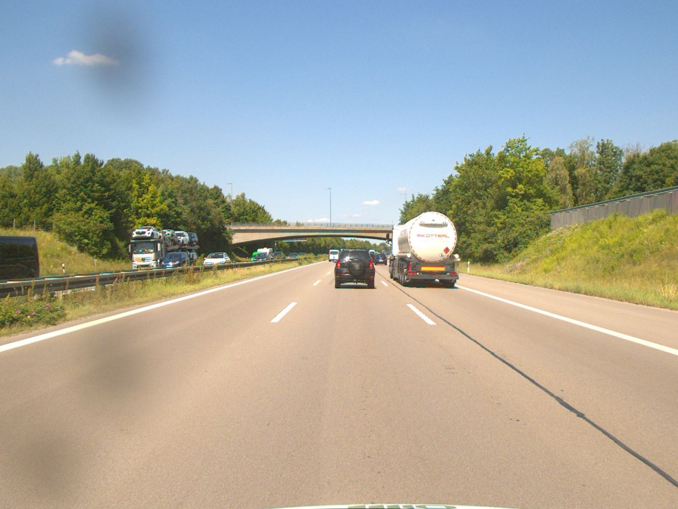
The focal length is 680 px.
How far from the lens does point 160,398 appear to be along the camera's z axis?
7.25 metres

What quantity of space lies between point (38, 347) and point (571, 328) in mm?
10295

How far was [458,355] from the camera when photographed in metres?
10.4

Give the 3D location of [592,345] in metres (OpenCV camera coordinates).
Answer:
(4.43, 1.51, 11.82)

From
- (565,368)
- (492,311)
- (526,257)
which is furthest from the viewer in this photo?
(526,257)

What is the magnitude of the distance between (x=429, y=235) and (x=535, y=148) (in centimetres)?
4058

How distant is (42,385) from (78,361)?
1.85 metres

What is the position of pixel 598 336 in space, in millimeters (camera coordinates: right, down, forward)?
(5091, 1526, 13235)

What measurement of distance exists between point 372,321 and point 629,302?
12.9m

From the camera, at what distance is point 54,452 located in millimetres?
5250

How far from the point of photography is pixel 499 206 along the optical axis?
7083cm

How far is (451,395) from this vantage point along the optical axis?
293 inches

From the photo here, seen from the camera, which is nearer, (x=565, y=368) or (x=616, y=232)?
(x=565, y=368)

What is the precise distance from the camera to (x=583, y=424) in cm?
622

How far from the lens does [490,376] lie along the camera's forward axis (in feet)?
28.5

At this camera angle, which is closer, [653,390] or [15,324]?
[653,390]

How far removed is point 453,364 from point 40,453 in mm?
5810

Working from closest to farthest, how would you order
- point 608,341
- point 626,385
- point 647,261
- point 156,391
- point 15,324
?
point 156,391
point 626,385
point 608,341
point 15,324
point 647,261

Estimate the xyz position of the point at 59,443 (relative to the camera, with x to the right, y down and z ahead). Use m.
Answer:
(-2.21, 1.43, 5.52)

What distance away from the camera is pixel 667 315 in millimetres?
18524

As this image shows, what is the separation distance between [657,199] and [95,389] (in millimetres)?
40863

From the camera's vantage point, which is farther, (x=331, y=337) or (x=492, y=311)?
(x=492, y=311)

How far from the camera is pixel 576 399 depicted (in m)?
7.37
